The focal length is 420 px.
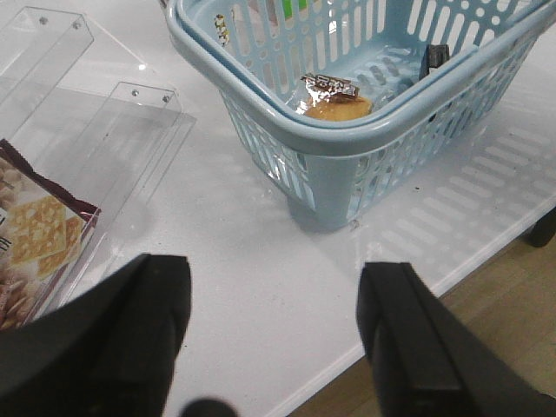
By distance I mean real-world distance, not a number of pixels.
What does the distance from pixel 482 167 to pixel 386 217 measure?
0.12 metres

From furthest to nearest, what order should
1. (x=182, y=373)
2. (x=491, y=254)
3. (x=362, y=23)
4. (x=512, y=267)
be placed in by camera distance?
(x=512, y=267), (x=362, y=23), (x=491, y=254), (x=182, y=373)

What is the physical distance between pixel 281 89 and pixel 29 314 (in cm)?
33.6

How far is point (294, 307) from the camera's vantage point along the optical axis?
387 millimetres

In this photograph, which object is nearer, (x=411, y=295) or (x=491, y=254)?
(x=411, y=295)

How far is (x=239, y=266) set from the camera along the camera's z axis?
0.41 metres

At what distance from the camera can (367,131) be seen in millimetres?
251

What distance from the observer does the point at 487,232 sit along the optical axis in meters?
0.41

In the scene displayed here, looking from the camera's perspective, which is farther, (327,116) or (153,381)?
(327,116)

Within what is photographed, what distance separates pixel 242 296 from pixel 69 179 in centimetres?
25.6

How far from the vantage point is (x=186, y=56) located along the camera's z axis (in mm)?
328

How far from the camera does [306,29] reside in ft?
1.50

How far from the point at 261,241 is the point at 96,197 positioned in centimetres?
19.6

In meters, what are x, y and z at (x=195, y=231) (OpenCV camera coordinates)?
(-0.086, 0.044, 0.441)

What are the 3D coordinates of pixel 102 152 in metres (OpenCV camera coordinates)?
(-0.211, -0.044, 0.514)

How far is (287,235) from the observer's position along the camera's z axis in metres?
0.43

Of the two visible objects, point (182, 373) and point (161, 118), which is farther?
point (161, 118)

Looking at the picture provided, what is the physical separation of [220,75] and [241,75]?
0.02m

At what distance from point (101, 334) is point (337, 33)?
1.551 ft

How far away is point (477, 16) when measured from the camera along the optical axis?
44.9 centimetres

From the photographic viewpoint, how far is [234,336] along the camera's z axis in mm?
378

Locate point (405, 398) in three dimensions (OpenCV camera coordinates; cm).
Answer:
(2.2, 3.6, 7.5)

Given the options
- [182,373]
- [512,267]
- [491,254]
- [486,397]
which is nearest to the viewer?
[486,397]
